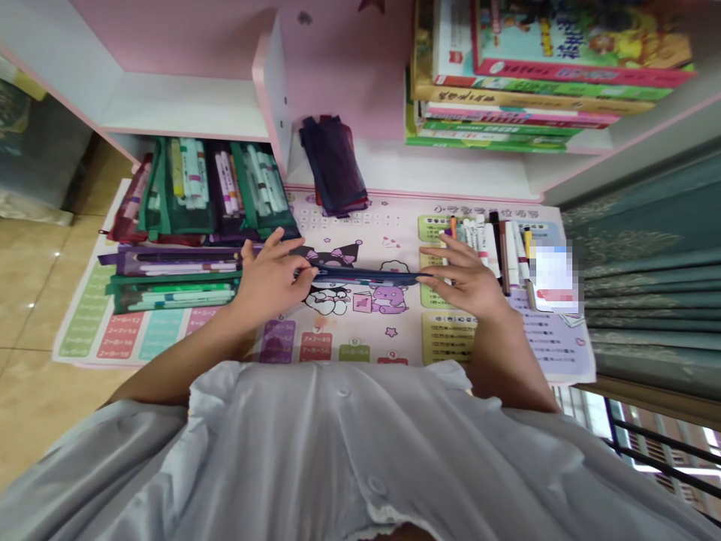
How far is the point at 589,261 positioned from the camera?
1.044m

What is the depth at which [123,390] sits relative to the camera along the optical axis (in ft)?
0.718

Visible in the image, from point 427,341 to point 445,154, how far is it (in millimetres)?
477

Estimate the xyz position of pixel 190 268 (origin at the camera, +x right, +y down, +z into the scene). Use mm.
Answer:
(-259, -4, 320)

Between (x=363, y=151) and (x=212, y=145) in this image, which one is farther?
(x=363, y=151)

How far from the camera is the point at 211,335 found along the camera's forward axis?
0.230m

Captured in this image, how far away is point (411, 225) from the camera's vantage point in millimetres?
441

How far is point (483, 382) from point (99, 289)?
0.584 m

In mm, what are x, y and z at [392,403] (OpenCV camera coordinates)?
(26, 151, 206)

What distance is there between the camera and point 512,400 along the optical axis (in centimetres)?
31.9

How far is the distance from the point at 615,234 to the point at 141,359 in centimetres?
144.5

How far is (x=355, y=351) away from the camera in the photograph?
1.183 ft

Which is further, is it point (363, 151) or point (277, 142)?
point (363, 151)

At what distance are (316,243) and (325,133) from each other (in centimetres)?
26.8

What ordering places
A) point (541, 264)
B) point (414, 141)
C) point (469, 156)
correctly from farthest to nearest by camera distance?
point (469, 156), point (541, 264), point (414, 141)

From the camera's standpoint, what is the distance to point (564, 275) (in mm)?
444

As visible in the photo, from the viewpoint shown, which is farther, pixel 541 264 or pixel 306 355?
pixel 541 264

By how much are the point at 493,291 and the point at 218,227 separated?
398 mm

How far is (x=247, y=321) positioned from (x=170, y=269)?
20.1 centimetres

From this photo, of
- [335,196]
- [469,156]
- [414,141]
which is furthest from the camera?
[469,156]

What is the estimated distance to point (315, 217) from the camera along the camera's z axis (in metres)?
0.409

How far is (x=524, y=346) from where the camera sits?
333 mm

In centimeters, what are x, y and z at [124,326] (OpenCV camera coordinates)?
(-35.2, 11.1, 29.9)
